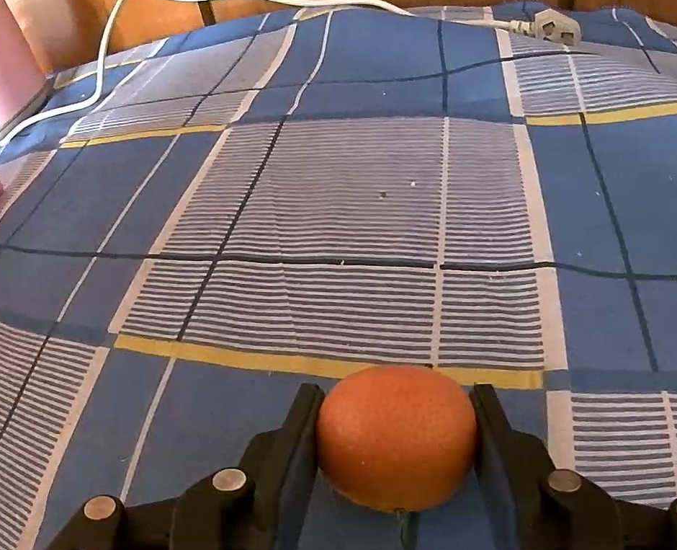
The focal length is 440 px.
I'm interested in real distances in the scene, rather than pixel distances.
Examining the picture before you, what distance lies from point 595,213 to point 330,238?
11.4 cm

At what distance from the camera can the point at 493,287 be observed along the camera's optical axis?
5.99 inches

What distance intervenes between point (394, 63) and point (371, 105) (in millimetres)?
51

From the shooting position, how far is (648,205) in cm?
16.3

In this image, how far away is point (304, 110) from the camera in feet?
0.845

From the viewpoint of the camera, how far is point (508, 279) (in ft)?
0.503

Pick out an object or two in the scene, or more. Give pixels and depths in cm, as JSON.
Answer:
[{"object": "orange", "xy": [398, 435], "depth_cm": 9.2}]

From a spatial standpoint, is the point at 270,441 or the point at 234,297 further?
the point at 234,297

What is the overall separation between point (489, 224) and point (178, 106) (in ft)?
0.809

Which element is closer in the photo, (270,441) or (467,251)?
(270,441)

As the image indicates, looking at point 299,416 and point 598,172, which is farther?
point 598,172

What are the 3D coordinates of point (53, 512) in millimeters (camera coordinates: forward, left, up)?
(119, 106, -84)

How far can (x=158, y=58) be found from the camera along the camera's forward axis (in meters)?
0.392

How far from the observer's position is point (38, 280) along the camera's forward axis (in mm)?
204

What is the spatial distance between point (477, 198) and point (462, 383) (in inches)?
3.48

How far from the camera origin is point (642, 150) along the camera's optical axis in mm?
182

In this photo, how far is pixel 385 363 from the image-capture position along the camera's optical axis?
0.463 feet

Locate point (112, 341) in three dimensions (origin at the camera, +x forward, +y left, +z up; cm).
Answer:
(16.8, 9.6, -2.7)
